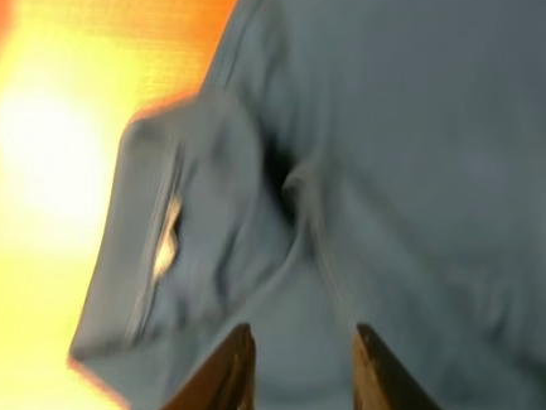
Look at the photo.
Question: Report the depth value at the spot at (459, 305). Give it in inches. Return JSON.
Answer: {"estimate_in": 10.3}

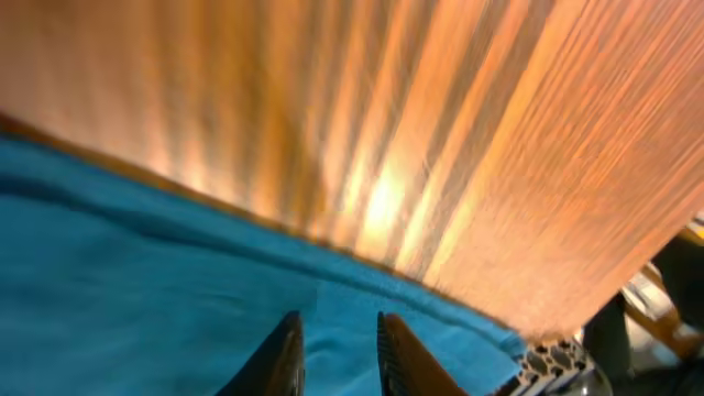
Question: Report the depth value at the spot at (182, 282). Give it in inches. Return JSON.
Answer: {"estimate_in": 4.0}

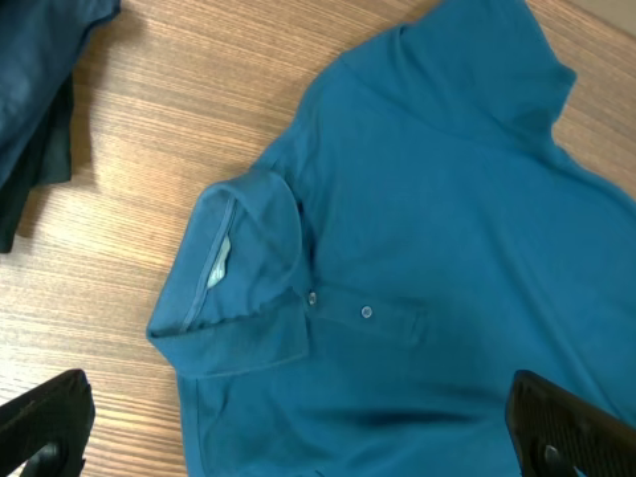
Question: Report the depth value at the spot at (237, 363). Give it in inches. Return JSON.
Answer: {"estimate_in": 15.6}

